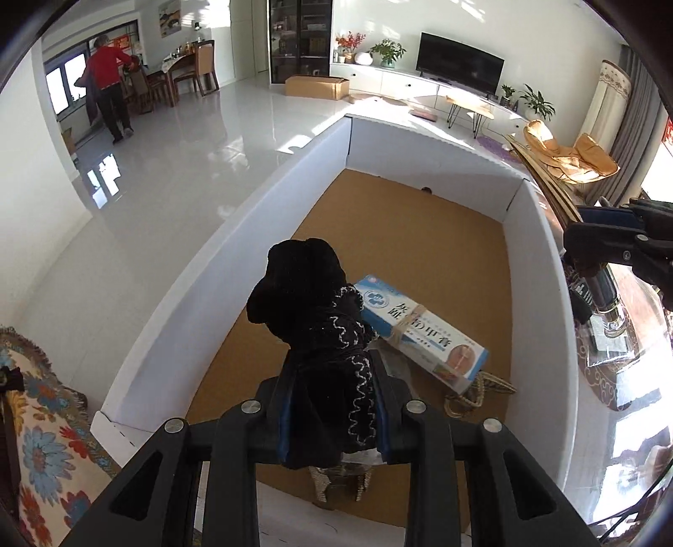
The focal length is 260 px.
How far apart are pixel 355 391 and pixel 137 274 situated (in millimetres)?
1217

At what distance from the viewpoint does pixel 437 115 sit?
192.8 centimetres

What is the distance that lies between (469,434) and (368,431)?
1.60 inches

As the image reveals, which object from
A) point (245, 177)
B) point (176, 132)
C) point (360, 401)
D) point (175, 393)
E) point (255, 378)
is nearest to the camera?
point (360, 401)

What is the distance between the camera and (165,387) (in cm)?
15.9

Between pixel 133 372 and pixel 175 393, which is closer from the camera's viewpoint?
pixel 133 372

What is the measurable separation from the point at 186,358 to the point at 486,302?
1.025 feet

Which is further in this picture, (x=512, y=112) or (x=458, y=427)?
(x=512, y=112)

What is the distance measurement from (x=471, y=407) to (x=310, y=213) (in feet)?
0.93

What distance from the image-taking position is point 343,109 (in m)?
1.82

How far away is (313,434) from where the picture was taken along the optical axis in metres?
0.09

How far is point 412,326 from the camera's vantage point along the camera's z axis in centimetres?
20.1

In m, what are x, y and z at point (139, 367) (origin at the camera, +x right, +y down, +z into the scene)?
(-0.127, 0.053, 0.130)

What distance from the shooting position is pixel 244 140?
1.54 metres

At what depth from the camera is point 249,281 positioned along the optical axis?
0.778 ft

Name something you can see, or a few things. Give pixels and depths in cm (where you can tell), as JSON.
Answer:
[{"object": "black knitted glove", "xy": [320, 320], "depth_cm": 11.3}, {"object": "white-walled box", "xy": [269, 219], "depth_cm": 23.3}, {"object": "floral cloth", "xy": [46, 425]}]

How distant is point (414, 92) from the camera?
6.030 feet

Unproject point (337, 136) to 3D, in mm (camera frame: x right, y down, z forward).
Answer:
(9, -200, 298)
